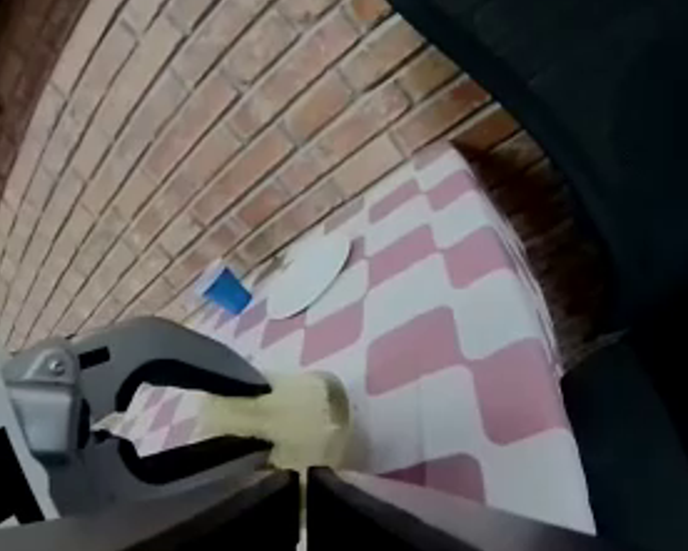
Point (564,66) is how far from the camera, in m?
approximately 0.333 m
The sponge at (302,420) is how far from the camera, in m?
approximately 0.205 m
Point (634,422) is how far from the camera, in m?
approximately 0.248 m
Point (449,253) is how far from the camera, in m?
approximately 0.355 m
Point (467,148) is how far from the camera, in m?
approximately 0.566 m
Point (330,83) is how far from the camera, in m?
approximately 0.525 m
